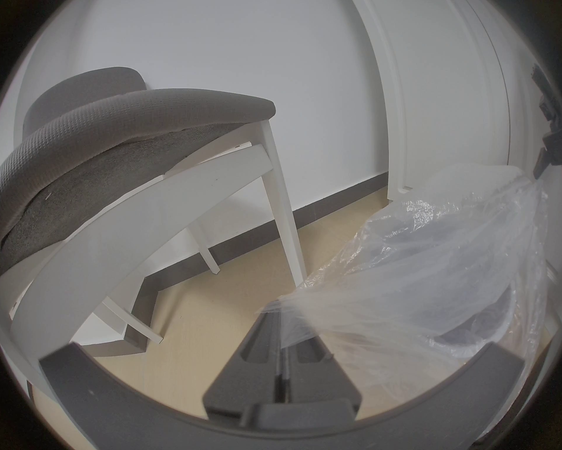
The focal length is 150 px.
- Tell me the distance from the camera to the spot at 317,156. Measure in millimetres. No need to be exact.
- 588 mm
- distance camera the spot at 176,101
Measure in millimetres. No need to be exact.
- 66 mm
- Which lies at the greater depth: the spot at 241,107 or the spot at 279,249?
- The spot at 279,249
